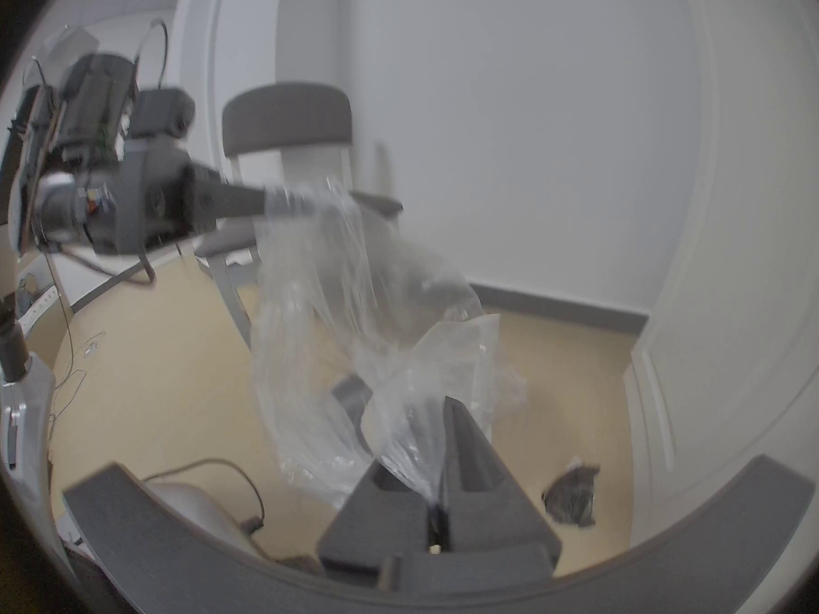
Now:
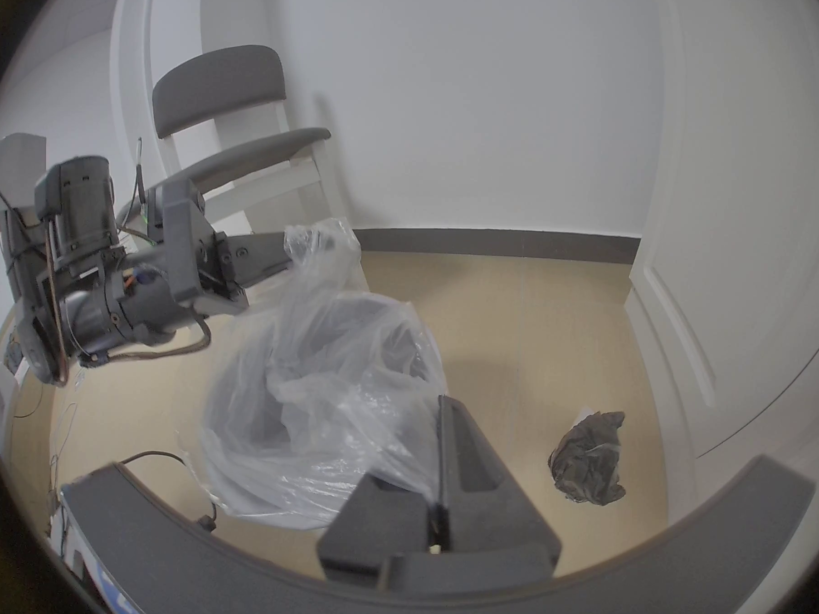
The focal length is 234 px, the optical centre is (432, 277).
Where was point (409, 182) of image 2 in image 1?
[452, 239]
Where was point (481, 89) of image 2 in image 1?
[530, 171]
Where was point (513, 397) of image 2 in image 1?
[520, 443]
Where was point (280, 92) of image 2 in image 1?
[347, 137]
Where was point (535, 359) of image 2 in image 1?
[542, 414]
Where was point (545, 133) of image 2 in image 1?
[579, 218]
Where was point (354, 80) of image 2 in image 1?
[417, 138]
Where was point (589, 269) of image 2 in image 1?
[598, 337]
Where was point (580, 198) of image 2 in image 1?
[600, 276]
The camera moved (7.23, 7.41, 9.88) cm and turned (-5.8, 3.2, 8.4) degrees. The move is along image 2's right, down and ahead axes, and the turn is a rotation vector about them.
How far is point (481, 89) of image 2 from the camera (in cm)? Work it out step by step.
In image 1: (530, 171)
Lens distortion: too large to triangulate
Estimated depth ≈ 48.7 cm
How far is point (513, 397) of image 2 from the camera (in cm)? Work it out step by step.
In image 1: (520, 443)
Lens distortion: too large to triangulate
Estimated depth ≈ 36.5 cm
